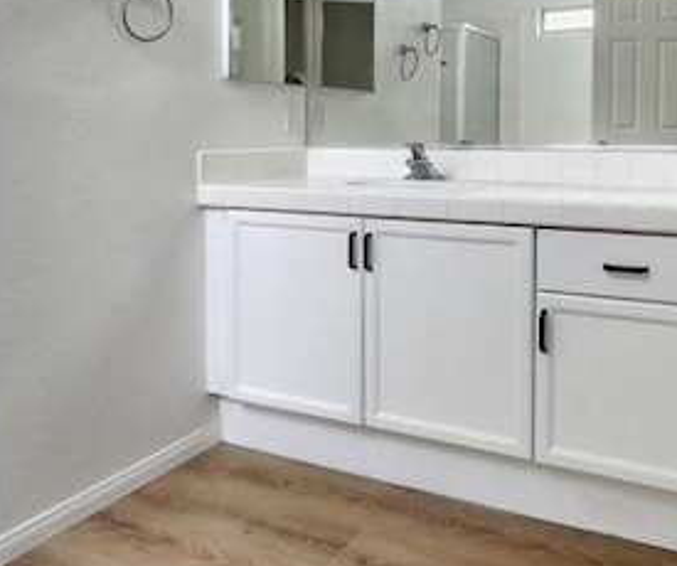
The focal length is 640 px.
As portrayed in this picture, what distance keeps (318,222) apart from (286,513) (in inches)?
29.7

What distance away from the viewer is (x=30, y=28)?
1567 mm

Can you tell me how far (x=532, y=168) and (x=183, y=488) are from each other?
140 cm

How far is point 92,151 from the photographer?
69.4 inches

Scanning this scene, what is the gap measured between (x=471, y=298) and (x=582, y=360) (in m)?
0.31

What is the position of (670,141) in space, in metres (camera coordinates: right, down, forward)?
(1.02, -0.43, 1.78)

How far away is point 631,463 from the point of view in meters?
1.53

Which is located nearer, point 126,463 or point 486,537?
point 486,537

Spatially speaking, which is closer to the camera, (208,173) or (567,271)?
(567,271)

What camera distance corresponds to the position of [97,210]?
1.81 m

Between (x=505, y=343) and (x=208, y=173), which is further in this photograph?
(x=208, y=173)

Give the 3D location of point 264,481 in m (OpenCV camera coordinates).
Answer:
(-0.18, 0.53, 2.05)

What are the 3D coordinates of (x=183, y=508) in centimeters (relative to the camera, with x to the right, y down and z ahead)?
(-37, 56, 194)

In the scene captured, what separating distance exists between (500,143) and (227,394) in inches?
46.5

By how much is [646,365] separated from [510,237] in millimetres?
428

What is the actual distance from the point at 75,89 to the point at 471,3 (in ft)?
4.04

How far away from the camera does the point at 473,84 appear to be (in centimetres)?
207

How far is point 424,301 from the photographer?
5.65 feet

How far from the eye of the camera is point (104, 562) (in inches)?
68.8

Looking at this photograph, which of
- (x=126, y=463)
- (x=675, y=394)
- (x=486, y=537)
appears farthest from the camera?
(x=126, y=463)

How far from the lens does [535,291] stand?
1.55m

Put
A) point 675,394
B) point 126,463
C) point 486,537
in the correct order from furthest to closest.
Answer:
point 126,463 → point 486,537 → point 675,394

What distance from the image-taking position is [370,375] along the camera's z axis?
1.86 metres
